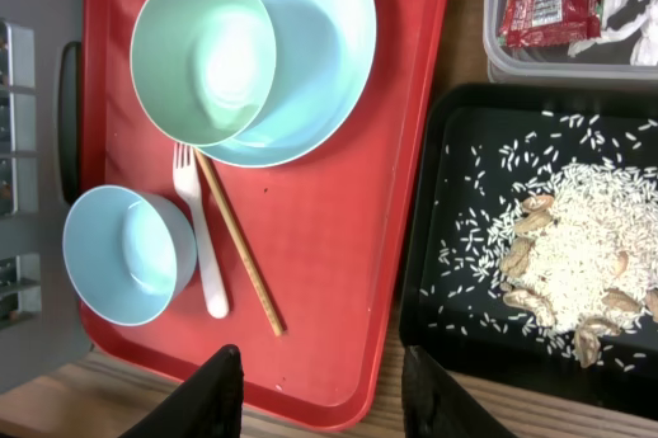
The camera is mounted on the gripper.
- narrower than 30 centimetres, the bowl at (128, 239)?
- yes
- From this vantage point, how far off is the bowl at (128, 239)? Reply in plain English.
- The range from the camera to the bowl at (128, 239) is 38.8 centimetres.
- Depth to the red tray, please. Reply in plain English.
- The red tray lies at roughly 32.7 centimetres from the camera.
